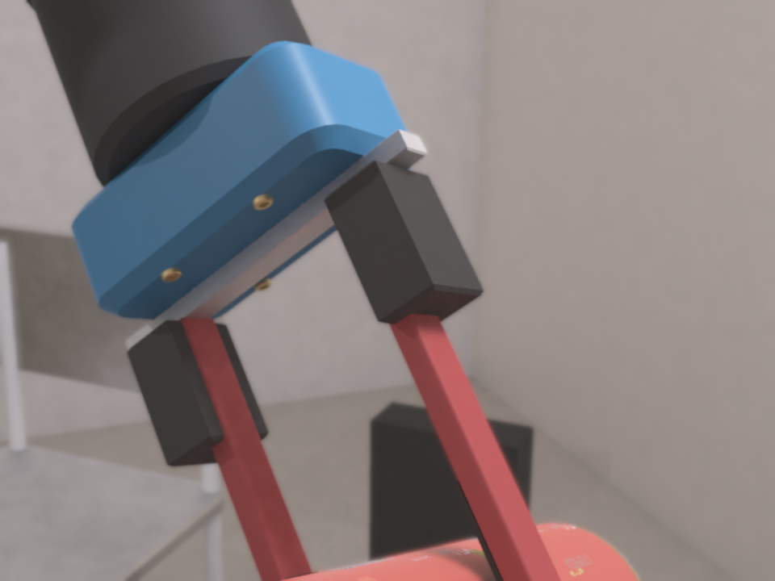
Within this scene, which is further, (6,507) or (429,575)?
(6,507)

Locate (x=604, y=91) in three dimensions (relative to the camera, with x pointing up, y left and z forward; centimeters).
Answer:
(47.2, -51.4, 276.8)

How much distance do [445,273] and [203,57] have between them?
8.0 centimetres

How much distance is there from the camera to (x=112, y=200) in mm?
301

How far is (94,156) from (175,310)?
0.149 feet

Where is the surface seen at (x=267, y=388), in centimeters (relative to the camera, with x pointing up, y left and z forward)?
(-28.3, 34.6, 336.5)

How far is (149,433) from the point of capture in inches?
124.81

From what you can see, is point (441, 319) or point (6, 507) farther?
point (6, 507)

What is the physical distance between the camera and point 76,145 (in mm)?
2976

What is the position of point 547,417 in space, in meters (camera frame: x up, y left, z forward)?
(-0.347, -0.438, 3.187)

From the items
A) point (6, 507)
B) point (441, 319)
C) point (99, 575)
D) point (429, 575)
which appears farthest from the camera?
point (6, 507)

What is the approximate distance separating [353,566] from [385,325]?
320.9 centimetres

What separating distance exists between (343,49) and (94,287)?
2.942 meters

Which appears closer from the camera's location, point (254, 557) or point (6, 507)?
point (254, 557)

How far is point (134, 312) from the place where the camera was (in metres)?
0.309

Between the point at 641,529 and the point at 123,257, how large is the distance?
253.6 centimetres

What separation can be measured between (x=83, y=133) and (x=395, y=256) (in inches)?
3.77

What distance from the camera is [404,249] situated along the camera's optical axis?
26.4 centimetres

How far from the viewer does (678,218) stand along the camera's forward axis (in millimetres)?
2545

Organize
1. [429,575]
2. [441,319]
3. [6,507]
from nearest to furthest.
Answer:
[429,575] < [441,319] < [6,507]

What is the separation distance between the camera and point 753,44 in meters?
2.264

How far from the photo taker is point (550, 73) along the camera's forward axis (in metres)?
2.994

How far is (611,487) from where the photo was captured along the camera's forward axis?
9.474ft
